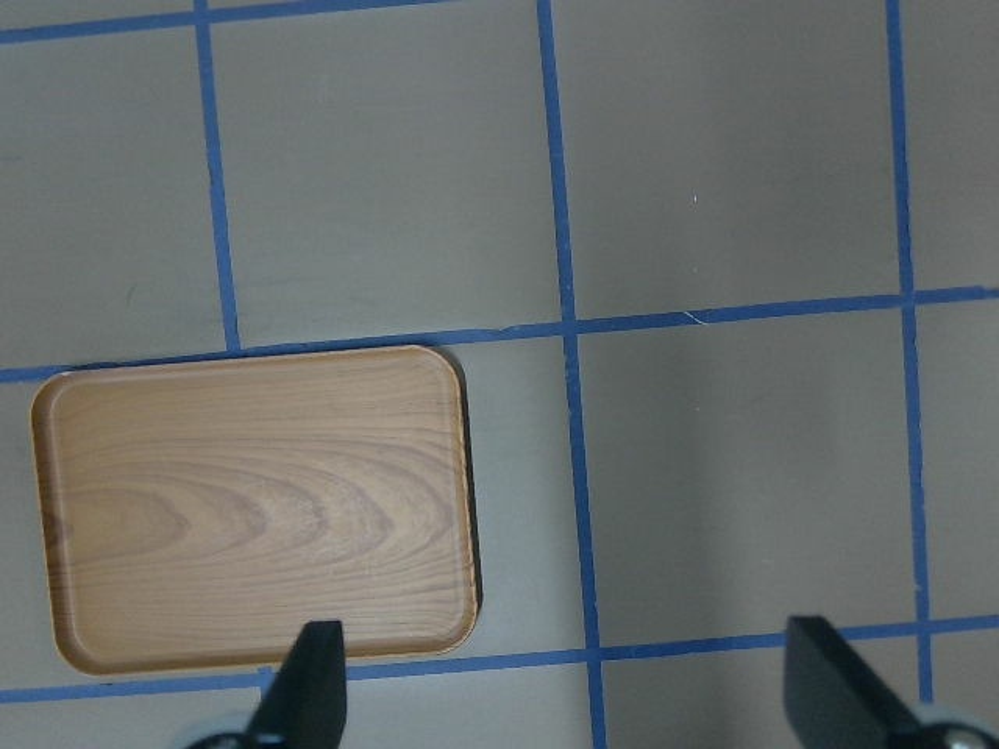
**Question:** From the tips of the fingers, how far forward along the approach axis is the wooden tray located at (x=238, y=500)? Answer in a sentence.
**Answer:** For the fingertips to be even with the wooden tray, the arm must advance 36.1 centimeters.

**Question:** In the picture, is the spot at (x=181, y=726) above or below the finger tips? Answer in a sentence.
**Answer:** The spot at (x=181, y=726) appears below the finger tips in the picture.

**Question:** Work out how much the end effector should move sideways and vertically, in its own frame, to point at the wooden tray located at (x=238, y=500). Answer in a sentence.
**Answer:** The sideways and vertical offset from the gripper's axis to the wooden tray located at (x=238, y=500) is 21.0 centimeters left and 7.4 centimeters down.

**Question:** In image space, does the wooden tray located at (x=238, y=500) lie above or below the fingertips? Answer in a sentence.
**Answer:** In the picture, the wooden tray located at (x=238, y=500) is above the fingertips.

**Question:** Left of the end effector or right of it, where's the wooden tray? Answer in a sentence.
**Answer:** From the hand's current position, the wooden tray is to the left.

